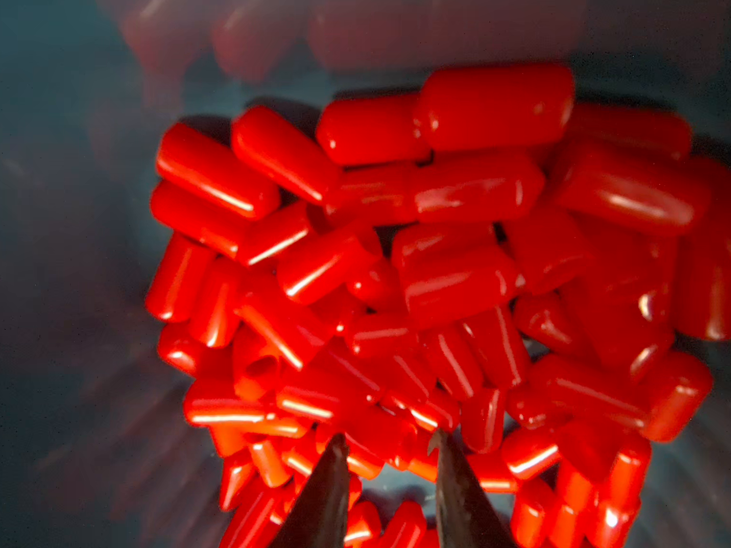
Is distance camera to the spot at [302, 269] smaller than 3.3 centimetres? No
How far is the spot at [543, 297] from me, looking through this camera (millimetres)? The depth is 74 millimetres.
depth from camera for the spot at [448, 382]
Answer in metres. Looks like 0.086 metres.
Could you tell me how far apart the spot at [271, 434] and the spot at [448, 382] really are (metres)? It comes to 0.057 metres.
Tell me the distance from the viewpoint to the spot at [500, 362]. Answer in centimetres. Somewhere near 8.1 centimetres.
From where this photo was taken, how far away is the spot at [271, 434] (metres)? Roughly 0.103 metres from the viewpoint.
